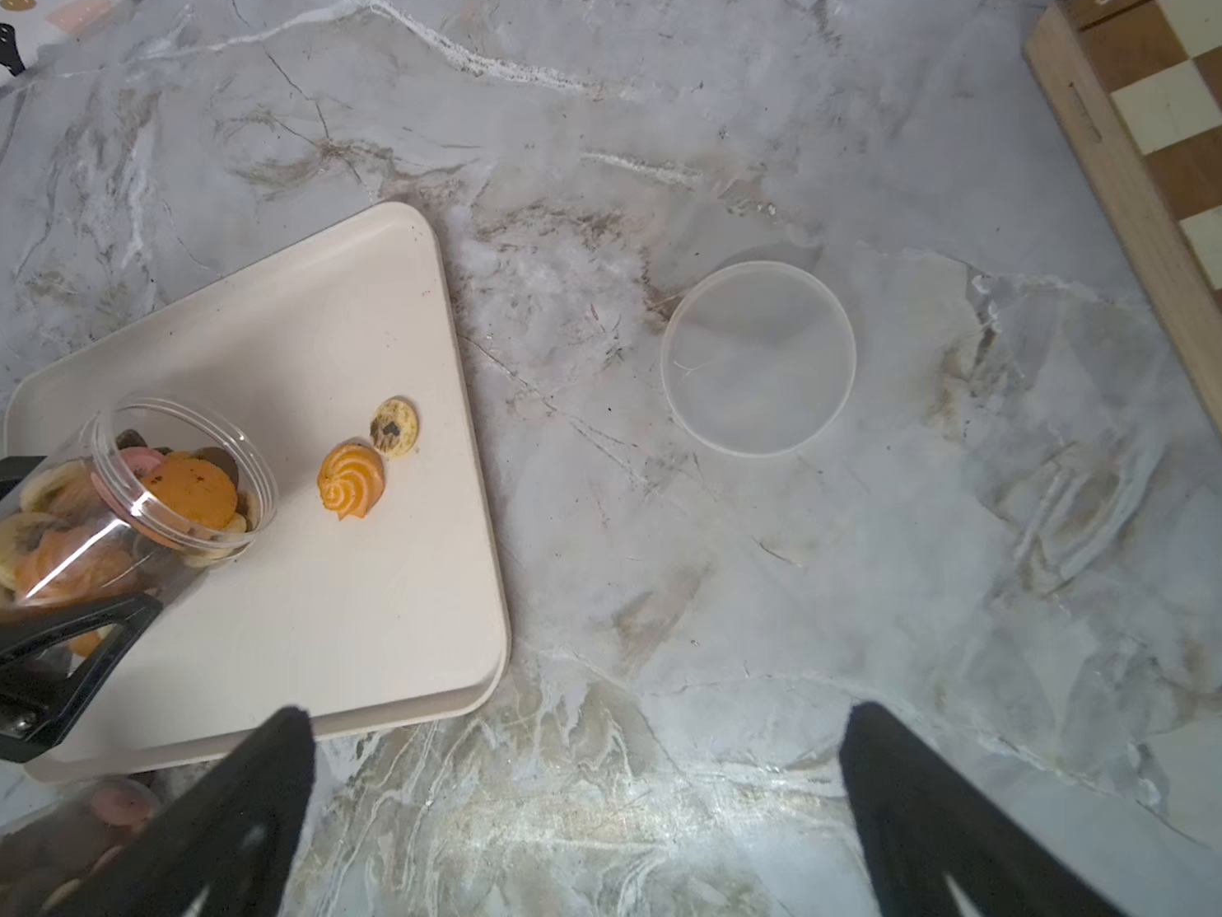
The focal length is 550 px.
(1) Ignore everything else; how wide is the orange swirl cookie? Tell me briefly.
Solution: The physical width of the orange swirl cookie comes out to 1.5 in.
(2) Let me know the depth of the cream tray. Tell me briefly.
Solution: The distance between the lens and the cream tray is 12.7 in.
